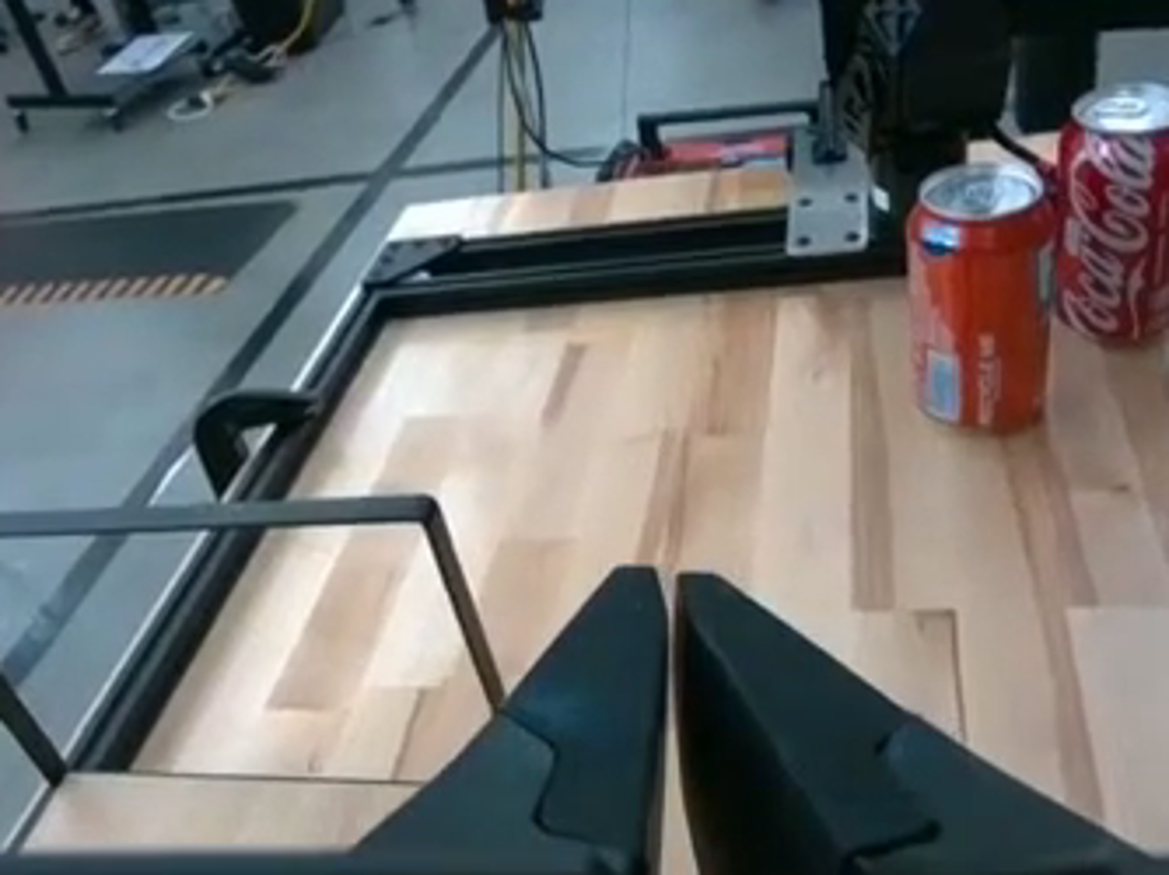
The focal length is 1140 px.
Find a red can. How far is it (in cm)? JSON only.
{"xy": [1132, 127], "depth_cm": 54.1}
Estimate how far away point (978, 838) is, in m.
0.06
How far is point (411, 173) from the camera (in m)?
3.32
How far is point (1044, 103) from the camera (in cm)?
101.7
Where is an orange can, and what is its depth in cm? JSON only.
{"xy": [985, 218], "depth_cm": 50.2}
